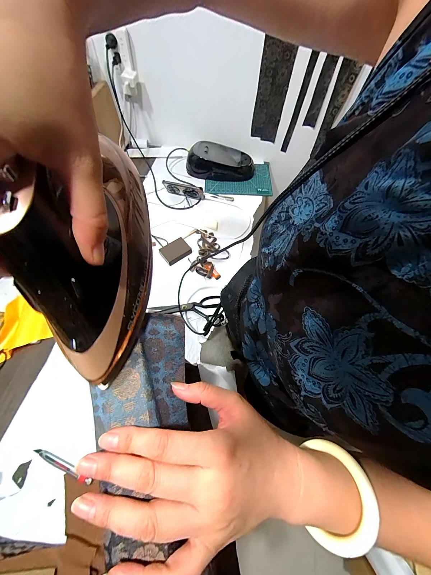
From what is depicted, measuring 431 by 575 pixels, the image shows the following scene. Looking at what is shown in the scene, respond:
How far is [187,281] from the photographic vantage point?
2.342 ft

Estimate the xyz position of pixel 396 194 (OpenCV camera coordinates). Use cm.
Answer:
(10.0, -5.1, 11.8)

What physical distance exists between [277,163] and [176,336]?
3.595 feet

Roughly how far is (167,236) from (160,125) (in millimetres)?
701

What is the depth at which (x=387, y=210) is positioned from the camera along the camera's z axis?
0.405ft

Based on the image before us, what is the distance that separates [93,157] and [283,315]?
0.656 feet

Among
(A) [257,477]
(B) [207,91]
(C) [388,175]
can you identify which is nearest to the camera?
(C) [388,175]

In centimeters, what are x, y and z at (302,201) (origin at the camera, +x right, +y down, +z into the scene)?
(8.2, -8.1, 20.0)

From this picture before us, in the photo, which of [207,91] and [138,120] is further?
[207,91]

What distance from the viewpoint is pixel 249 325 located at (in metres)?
0.358

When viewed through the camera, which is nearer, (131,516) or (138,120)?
(131,516)

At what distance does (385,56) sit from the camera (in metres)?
0.153

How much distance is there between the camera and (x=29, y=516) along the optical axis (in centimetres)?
45.0

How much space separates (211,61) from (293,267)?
127.5 centimetres

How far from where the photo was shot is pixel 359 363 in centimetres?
15.0

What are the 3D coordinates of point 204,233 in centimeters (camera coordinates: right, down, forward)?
(-4.3, -20.8, 82.0)

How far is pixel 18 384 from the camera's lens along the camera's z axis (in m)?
0.561

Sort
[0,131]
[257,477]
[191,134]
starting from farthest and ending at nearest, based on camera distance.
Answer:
1. [191,134]
2. [257,477]
3. [0,131]

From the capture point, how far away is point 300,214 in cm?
20.3

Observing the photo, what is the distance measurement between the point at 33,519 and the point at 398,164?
2.646ft

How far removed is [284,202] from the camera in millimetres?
225

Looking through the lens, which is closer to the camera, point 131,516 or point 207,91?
point 131,516

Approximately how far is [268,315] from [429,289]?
14.3cm
